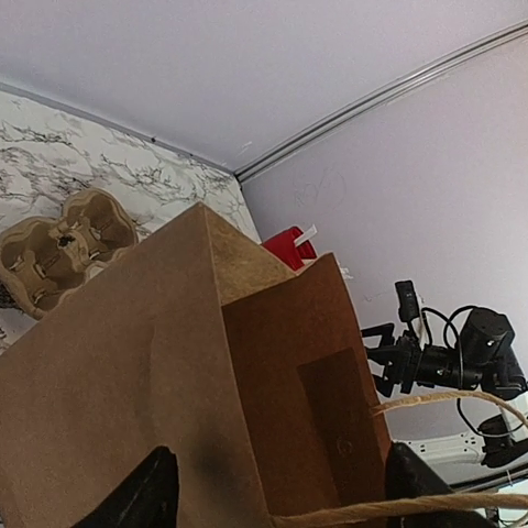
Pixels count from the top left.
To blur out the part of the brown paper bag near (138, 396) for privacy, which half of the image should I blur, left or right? left
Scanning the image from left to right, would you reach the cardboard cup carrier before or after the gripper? before
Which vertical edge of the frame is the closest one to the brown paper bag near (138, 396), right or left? left
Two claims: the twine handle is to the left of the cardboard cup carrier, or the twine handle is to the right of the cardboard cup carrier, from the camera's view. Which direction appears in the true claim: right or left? right
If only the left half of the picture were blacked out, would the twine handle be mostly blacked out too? no
